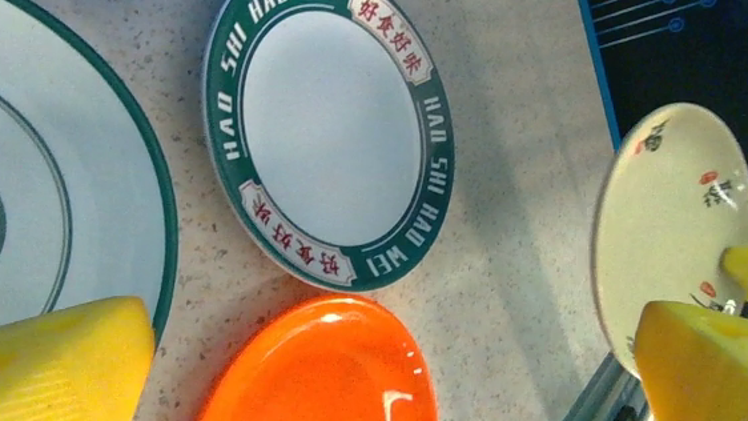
Splitting the image down the middle, would the right piece hold more or less of the cream shallow plate located at (675, 204) than the left piece?
=> more
Which way should the cream shallow plate located at (675, 204) be pushed to move it toward the middle of the photo, left or right?
=> left
